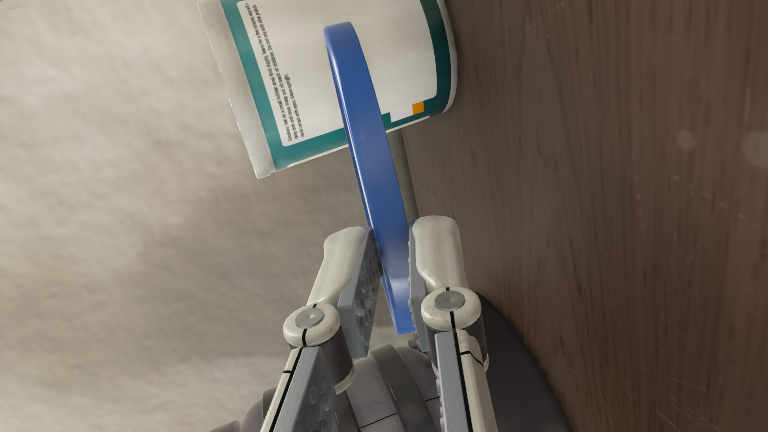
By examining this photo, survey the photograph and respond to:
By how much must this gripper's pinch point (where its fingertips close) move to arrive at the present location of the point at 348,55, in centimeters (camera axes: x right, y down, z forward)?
(-1.2, -6.1, 1.5)

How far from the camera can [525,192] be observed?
0.862 feet

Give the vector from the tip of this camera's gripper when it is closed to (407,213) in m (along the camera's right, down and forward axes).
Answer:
(0.020, -0.018, 0.350)

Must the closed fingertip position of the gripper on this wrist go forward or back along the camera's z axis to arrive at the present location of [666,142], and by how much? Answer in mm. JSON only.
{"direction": "forward", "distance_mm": 34}

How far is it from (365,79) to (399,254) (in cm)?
4.8

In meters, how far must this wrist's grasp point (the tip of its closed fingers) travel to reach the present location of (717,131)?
0.10

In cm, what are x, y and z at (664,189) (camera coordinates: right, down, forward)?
(9.2, -0.9, 17.0)

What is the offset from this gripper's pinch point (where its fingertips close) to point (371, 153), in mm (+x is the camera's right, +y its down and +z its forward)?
(-5, -32, 5)

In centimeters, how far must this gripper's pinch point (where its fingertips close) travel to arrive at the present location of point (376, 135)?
3.7

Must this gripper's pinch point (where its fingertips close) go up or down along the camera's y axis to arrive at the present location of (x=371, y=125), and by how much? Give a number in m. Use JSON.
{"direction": "up", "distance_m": 0.039}

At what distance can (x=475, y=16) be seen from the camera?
25.4cm

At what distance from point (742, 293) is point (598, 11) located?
0.326 ft

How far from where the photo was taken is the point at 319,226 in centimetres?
45.6

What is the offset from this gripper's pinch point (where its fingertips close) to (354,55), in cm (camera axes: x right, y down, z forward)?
(-1.0, -6.0, 1.5)

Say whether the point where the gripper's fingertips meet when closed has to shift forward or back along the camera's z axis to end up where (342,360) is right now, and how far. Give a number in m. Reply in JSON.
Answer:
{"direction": "back", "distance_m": 0.021}

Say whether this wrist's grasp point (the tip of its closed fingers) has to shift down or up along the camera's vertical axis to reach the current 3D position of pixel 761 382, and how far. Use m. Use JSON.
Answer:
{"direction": "down", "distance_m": 0.035}

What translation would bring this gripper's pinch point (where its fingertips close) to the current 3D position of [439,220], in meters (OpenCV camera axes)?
(0.012, -0.015, 0.005)

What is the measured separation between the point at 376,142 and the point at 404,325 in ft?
0.20

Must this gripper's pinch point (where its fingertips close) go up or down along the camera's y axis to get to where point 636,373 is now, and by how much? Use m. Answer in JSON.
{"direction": "down", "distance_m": 0.051}

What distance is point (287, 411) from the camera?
0.09 meters
